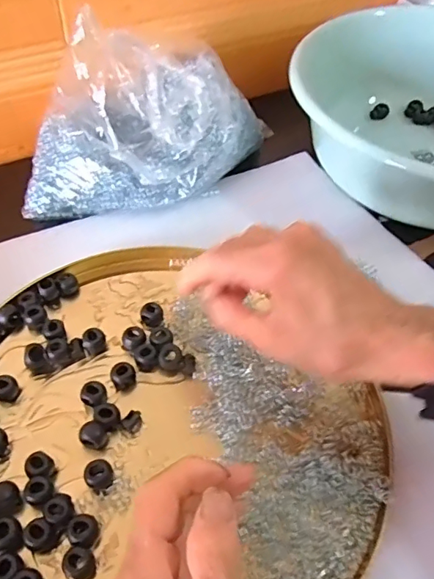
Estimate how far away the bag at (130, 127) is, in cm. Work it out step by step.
Endpoints: (37, 133), (268, 131)
True size ≈ 20.4 cm
Size in pixels = √((268 − 37)² + (133 − 131)²) = 231 px
Focal length ≈ 490 px
Depth = focal length × true size / size in pixels = 490 × 20.4 / 231 = 43.3 cm
